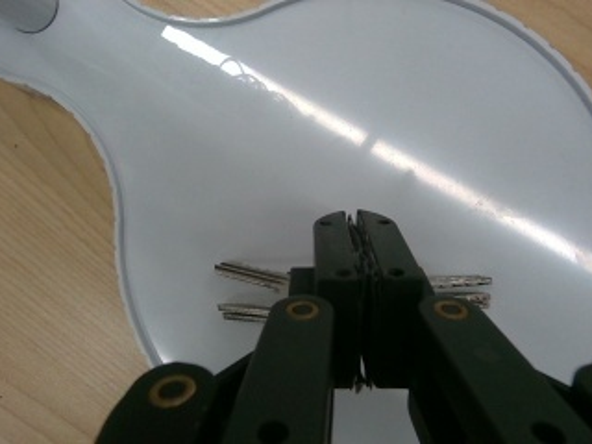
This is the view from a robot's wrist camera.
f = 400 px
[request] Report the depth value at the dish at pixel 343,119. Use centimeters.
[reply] about 14 centimeters
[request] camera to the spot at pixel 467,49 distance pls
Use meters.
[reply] about 0.13 meters
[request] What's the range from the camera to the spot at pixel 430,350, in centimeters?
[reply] about 6 centimeters
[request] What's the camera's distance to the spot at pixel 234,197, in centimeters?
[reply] about 14 centimeters
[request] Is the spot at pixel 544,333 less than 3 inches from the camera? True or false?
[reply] false
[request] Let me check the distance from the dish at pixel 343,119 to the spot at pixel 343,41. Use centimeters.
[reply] about 3 centimeters
